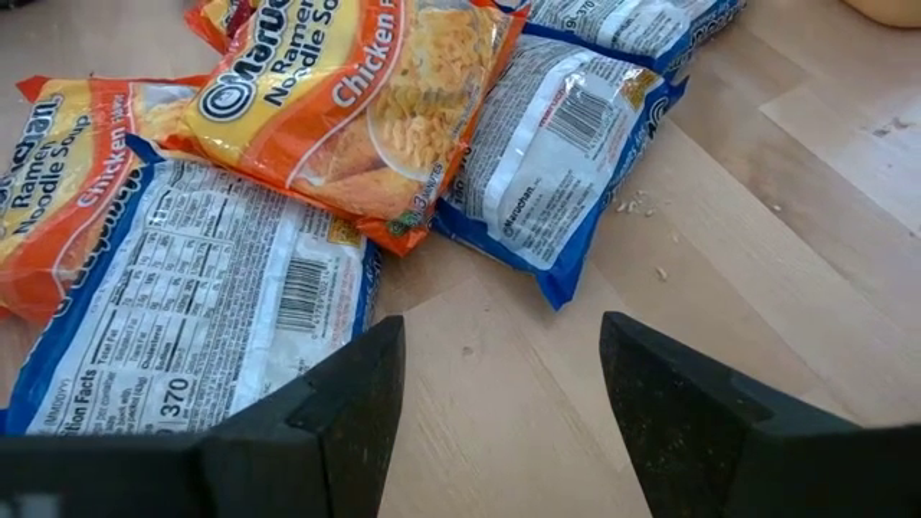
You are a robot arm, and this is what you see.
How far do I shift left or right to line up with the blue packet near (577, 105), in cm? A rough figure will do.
4 right
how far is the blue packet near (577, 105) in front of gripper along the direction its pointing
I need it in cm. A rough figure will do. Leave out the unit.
13
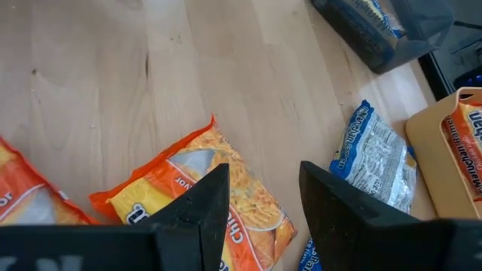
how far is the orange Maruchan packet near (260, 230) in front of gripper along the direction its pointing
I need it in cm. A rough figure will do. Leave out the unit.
6
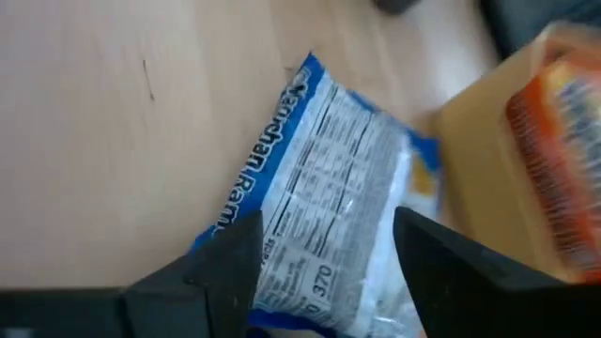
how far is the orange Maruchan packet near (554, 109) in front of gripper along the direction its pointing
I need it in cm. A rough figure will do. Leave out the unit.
8
